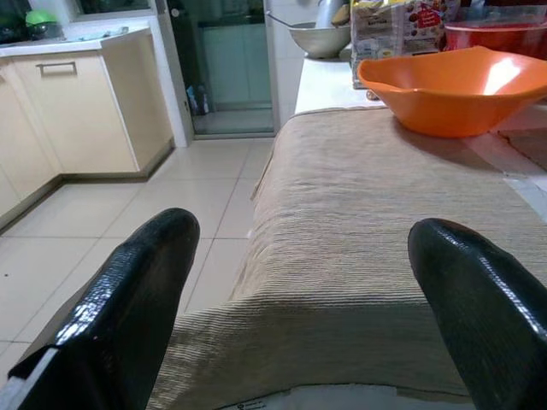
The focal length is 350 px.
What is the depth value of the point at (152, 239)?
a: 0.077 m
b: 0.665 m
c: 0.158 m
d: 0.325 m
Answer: a
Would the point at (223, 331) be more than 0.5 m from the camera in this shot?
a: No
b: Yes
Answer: a
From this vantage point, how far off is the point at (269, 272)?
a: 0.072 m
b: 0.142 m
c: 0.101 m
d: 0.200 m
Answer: d
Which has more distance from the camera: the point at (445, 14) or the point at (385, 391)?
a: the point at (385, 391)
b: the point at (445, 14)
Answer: b
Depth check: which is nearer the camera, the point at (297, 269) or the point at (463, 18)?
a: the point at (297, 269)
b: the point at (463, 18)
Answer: a
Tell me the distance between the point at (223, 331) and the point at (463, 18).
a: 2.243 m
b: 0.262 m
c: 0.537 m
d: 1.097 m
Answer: c
